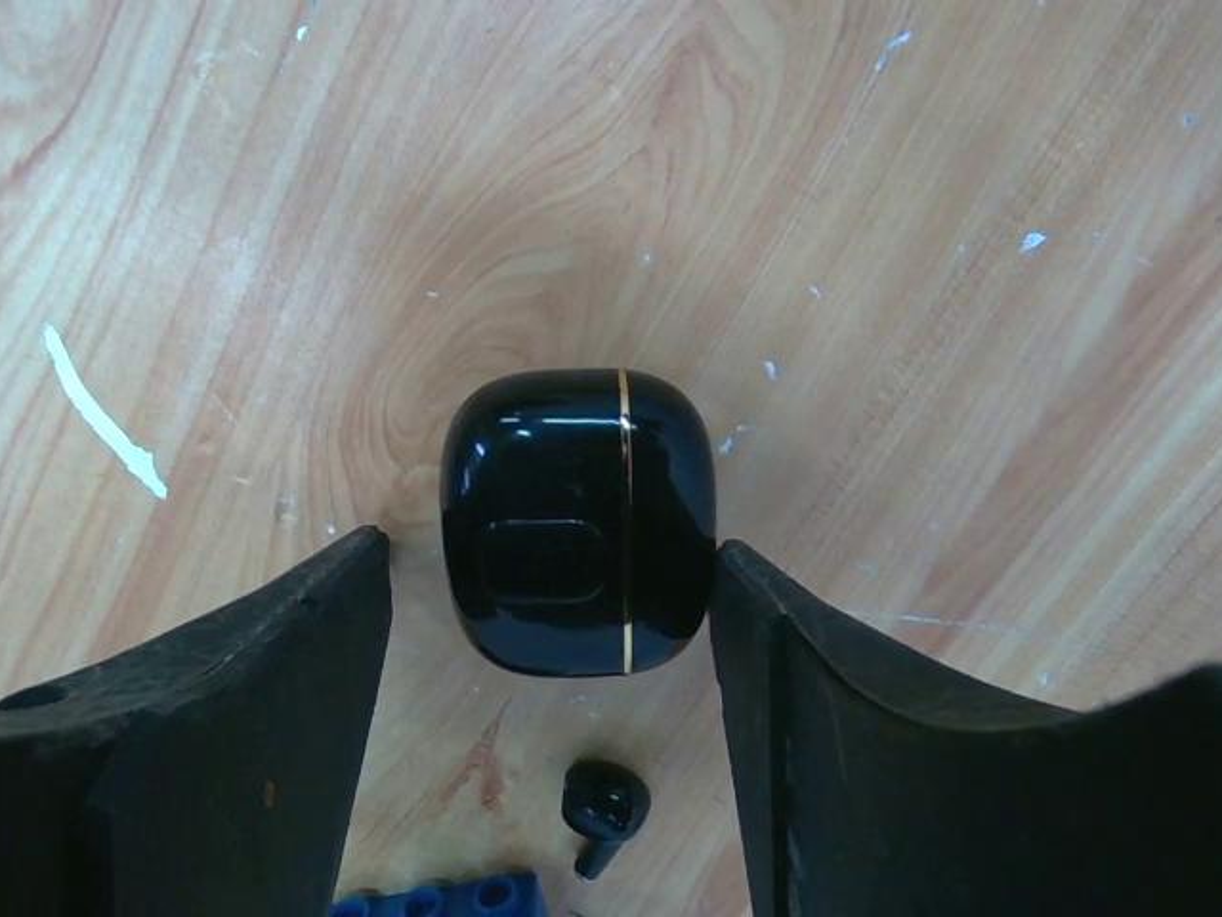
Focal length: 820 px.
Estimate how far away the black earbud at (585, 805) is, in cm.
17.0
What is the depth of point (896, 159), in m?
0.131
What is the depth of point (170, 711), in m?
0.072
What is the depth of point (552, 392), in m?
0.126
